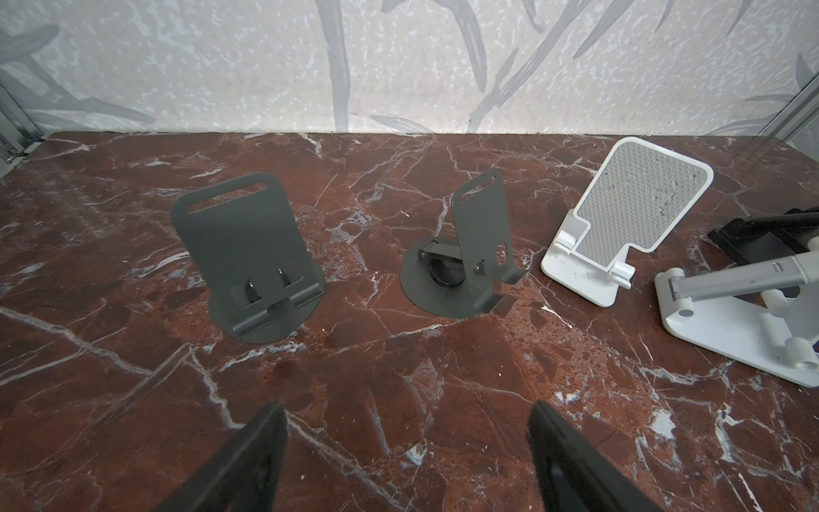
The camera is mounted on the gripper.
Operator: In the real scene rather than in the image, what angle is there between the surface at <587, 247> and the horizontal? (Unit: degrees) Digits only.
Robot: 72
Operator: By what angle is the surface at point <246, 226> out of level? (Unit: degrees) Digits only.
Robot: 64
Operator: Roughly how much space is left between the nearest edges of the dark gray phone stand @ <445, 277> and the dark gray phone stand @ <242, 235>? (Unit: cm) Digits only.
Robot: 6.7
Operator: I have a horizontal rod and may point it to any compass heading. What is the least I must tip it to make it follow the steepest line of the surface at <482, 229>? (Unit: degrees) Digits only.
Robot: 59
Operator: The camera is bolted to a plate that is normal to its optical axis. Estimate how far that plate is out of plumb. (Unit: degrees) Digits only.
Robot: 49
